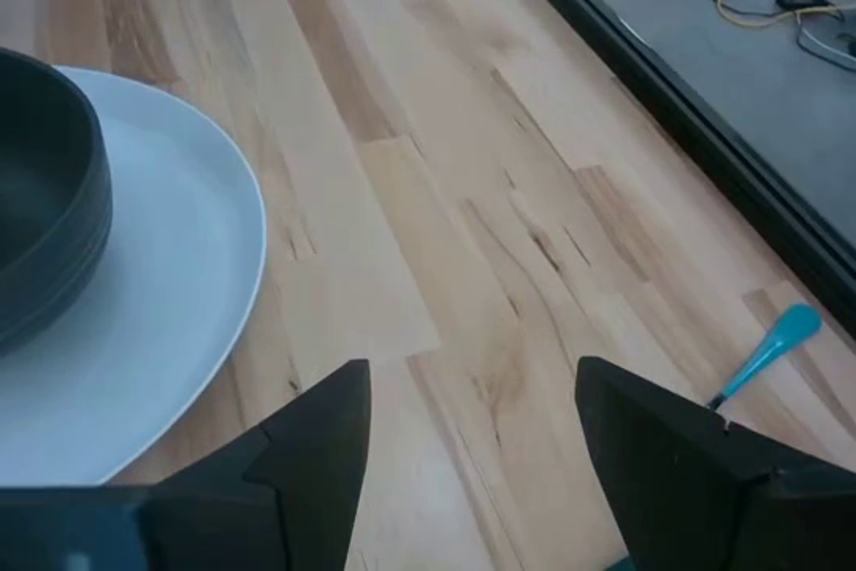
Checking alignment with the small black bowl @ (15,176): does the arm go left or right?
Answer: Pretty sure it's left.
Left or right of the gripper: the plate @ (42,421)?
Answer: My answer: left.
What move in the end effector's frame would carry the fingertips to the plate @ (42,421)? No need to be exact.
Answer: It's 7 inches left, 3 inches down and 3 inches forward.
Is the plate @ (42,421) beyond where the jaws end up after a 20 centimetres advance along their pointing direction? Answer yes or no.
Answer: no
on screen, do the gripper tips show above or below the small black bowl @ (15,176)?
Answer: In the frame, the gripper tips are below the small black bowl @ (15,176).
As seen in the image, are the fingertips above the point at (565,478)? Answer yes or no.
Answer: Yes.
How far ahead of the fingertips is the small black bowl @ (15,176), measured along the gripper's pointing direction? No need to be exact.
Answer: About 6 inches along the axis.
